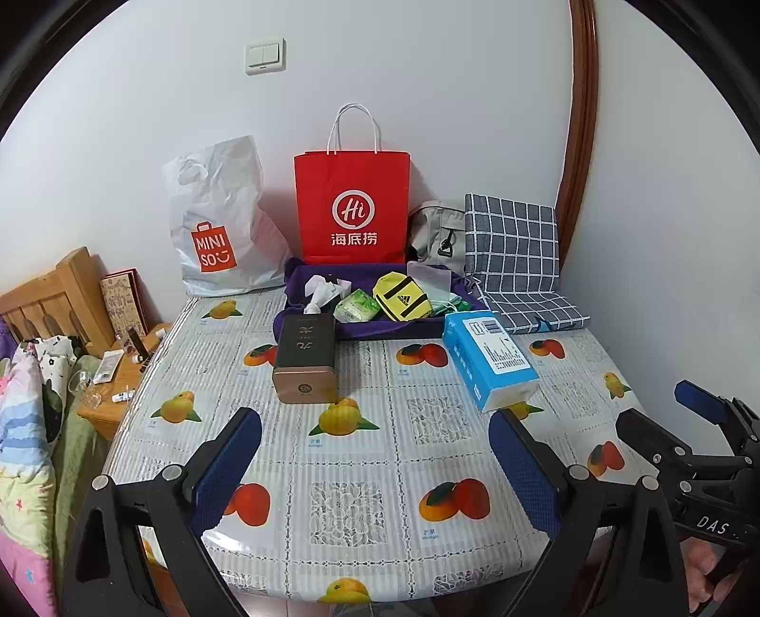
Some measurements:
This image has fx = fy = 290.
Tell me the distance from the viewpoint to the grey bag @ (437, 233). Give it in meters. 0.616
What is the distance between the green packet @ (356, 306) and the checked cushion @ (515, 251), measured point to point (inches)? 14.7
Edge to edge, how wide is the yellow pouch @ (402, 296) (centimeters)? 7.8
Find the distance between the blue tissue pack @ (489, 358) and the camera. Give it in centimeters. 37.8
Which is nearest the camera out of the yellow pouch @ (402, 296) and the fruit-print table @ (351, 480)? fruit-print table
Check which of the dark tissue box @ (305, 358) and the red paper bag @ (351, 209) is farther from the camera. red paper bag
